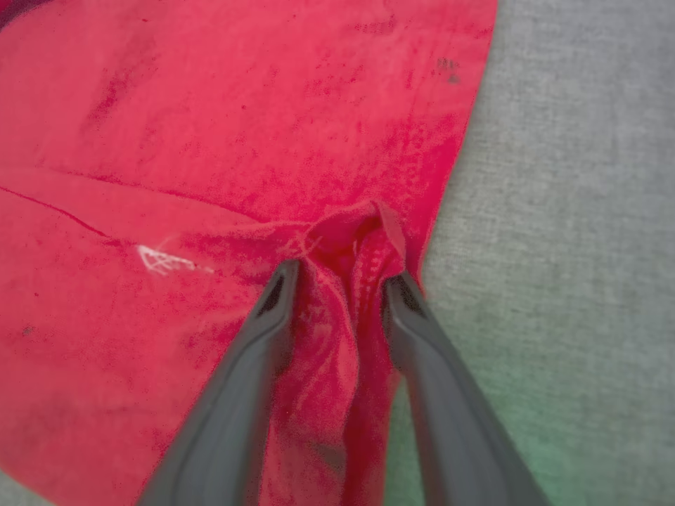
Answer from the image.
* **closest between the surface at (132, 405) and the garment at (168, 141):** the surface at (132, 405)
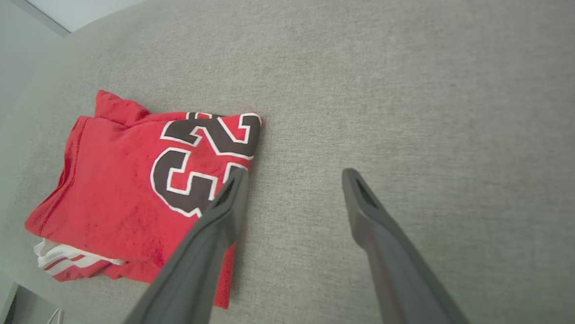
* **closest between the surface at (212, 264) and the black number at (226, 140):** the surface at (212, 264)
